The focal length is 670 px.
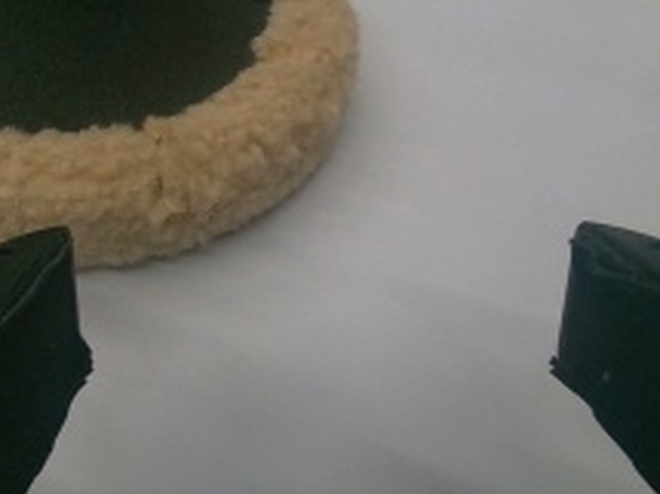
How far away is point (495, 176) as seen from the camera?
17.6cm

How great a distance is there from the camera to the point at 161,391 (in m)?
0.13

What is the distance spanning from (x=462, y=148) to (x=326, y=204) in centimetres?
4.3

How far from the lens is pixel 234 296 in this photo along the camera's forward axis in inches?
5.64

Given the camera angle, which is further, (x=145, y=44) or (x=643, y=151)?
(x=643, y=151)

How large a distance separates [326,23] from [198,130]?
48 millimetres

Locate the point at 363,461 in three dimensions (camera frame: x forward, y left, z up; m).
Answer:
(0.126, -0.006, -0.040)

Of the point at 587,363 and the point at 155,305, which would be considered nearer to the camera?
the point at 587,363

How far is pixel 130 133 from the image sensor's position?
13.4 cm

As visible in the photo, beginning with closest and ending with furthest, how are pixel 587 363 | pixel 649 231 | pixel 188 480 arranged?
pixel 587 363
pixel 188 480
pixel 649 231

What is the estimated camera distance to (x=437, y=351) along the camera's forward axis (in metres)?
0.14

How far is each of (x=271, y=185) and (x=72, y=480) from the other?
7.1 cm

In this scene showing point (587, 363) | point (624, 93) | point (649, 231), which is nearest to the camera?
point (587, 363)

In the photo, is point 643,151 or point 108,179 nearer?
point 108,179

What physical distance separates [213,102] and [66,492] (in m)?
0.08

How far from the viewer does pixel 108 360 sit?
13.1cm

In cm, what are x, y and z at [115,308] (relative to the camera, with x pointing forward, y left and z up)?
(13.8, 4.6, -1.3)

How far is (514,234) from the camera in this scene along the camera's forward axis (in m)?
0.16

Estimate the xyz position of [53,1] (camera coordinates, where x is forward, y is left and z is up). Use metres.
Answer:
(0.159, 0.069, 0.062)

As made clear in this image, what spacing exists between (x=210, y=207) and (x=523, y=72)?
115mm

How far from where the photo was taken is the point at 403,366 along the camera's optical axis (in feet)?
0.46

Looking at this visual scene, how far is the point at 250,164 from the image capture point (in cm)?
13.9

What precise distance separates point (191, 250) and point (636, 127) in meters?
0.13
